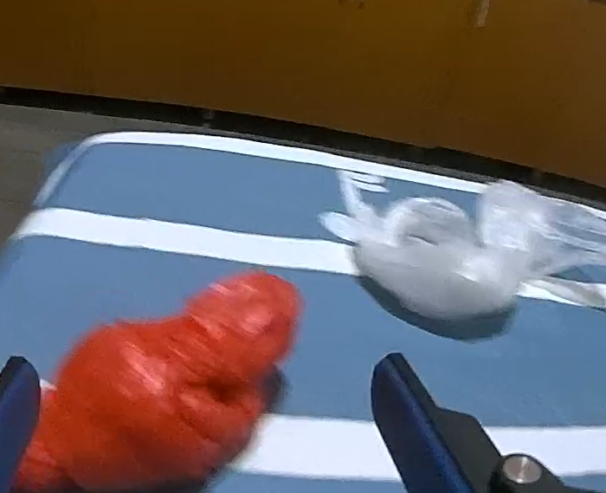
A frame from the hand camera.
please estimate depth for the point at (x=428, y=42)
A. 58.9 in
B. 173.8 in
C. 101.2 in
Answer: A.
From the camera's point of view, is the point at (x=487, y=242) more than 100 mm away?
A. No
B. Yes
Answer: B.
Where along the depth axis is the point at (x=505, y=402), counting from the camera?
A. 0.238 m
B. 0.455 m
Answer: A.
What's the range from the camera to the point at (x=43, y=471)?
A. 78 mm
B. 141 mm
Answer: B.
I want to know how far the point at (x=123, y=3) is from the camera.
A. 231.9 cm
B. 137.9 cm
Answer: B.
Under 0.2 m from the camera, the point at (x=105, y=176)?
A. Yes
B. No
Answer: B.
